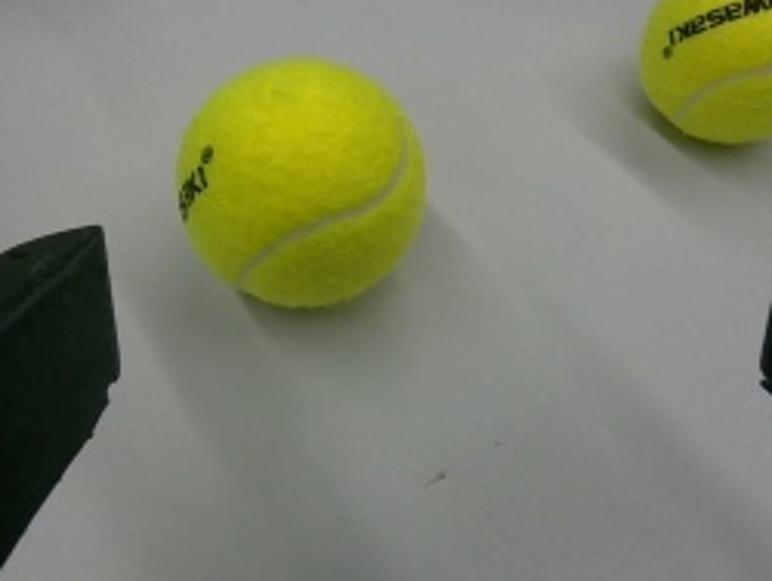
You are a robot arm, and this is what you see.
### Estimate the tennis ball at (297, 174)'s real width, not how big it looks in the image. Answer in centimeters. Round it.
6

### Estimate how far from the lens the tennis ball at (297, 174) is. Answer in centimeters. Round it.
15

